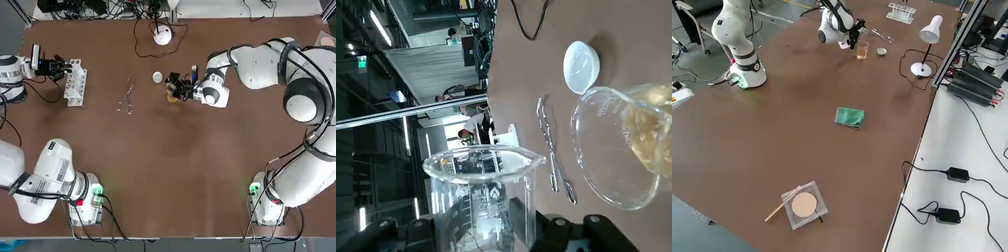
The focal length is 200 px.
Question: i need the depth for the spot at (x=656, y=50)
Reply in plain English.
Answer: Depth: 18.5cm.

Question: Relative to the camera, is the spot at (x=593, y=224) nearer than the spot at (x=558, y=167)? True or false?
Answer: true

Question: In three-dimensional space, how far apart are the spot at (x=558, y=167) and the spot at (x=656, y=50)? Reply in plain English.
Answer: Estimated: 31.1cm.

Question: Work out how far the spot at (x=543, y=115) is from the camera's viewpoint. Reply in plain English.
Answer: It's about 47.9cm away.

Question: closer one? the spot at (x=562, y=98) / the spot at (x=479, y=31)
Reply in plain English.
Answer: Looks like the spot at (x=562, y=98).

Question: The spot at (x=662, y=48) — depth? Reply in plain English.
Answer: The depth is 18.0cm.

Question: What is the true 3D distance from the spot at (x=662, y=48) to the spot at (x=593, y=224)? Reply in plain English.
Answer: 17.5cm

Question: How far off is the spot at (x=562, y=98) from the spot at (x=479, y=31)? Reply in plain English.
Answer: Close to 78.9cm.

